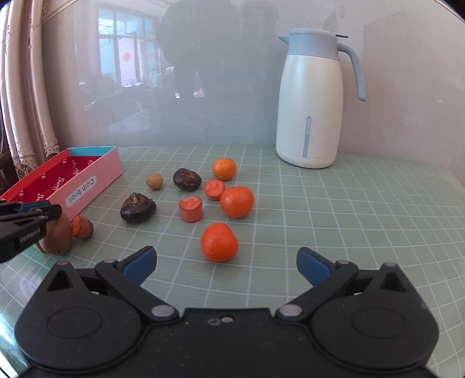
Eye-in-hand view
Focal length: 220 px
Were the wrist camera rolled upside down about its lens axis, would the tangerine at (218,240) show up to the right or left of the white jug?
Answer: Right
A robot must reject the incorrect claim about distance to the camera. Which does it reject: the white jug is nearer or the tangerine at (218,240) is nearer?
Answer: The white jug is nearer
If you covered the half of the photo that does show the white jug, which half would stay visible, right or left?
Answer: Left
